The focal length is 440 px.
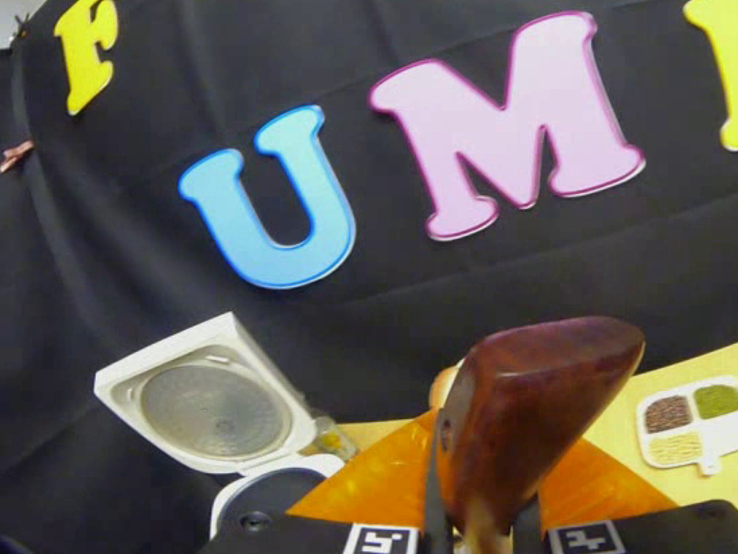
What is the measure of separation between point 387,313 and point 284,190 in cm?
29.6

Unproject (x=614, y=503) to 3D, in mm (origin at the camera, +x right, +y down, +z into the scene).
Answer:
(50, 62, 75)

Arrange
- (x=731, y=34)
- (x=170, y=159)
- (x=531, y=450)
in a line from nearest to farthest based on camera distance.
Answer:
(x=531, y=450) → (x=731, y=34) → (x=170, y=159)

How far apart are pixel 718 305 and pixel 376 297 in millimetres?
628

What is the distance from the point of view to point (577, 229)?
61.5 cm

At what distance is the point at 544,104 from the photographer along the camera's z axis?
0.548 metres

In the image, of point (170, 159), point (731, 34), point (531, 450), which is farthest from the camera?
point (170, 159)

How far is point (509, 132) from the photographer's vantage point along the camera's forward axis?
22.87 inches

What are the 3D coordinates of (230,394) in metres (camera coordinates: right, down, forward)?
(-0.181, 0.170, 0.516)

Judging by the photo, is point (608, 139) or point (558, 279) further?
point (558, 279)

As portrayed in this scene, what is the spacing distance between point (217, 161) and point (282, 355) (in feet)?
1.445

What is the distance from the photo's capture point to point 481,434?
0.225 feet

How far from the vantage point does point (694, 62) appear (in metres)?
0.447

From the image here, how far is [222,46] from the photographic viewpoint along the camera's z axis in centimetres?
61.8

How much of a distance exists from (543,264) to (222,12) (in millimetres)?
738

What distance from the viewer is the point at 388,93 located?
23.64 inches

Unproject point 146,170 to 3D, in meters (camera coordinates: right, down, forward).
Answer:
(-0.454, -0.210, 0.754)

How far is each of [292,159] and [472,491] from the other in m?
0.677

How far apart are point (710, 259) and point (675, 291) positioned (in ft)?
0.299

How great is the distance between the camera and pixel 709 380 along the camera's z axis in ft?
1.540

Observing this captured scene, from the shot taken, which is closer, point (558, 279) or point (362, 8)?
point (362, 8)

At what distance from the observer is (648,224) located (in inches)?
22.76

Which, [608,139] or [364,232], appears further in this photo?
[364,232]
